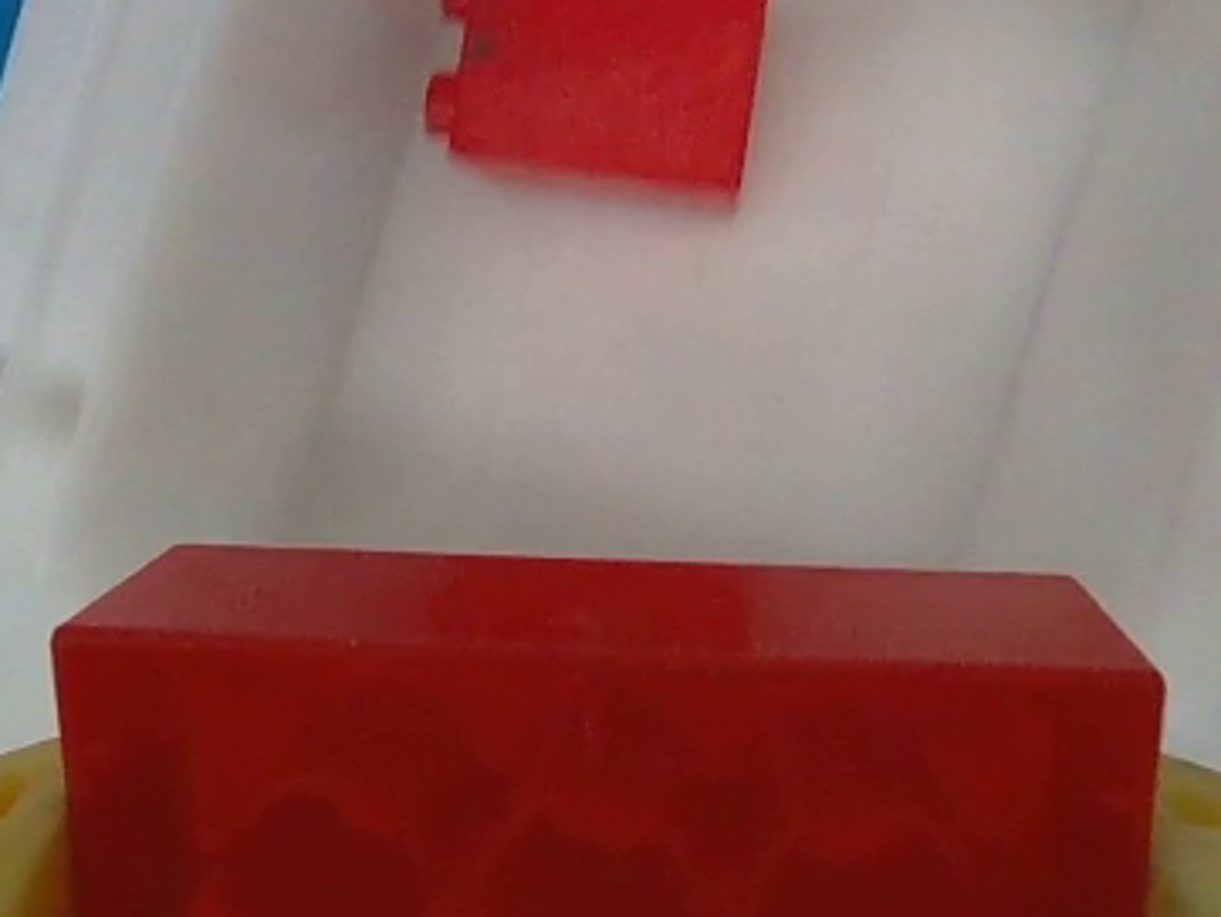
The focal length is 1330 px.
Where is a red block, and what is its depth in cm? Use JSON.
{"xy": [647, 857], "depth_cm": 7.0}
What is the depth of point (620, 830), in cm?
7.0
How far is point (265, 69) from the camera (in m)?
0.14
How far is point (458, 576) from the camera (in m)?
0.08
